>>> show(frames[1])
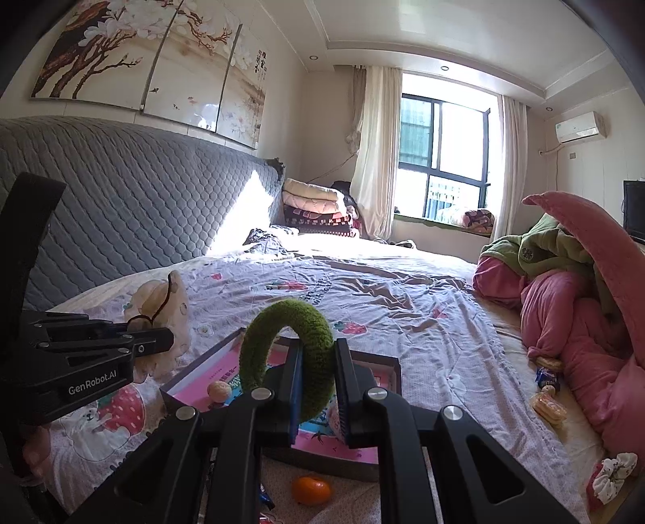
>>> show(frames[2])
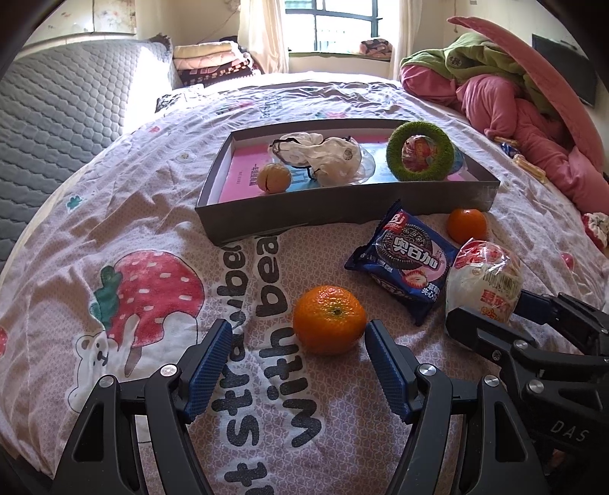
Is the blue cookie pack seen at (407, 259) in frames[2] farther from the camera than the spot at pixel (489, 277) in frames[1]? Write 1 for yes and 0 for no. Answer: 0
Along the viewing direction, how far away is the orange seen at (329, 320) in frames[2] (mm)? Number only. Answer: 110
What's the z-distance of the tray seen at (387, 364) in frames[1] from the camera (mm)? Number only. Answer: 397
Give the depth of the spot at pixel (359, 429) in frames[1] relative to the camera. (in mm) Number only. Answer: 63
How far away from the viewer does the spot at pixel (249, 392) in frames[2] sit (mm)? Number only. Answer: 106
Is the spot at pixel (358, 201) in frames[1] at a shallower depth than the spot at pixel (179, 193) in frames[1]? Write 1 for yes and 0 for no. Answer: 0
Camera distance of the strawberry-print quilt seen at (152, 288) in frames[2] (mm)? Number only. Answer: 141
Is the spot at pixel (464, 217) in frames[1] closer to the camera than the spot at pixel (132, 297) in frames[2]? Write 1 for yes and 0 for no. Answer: 0
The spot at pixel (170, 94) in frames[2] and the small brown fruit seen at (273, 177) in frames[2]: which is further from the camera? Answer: spot at pixel (170, 94) in frames[2]
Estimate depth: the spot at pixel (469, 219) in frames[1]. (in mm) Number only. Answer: 2481
